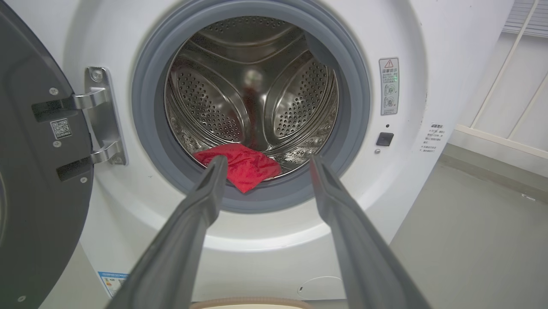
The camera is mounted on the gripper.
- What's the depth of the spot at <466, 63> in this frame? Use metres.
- 0.267 m.
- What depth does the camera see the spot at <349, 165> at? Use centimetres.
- 36.0 cm.
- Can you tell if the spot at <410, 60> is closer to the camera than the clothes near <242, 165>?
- Yes.
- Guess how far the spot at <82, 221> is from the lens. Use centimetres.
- 27.9 cm.
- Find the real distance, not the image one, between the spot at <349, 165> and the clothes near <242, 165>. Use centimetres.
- 20.2 cm.
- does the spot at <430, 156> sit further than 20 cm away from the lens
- Yes.
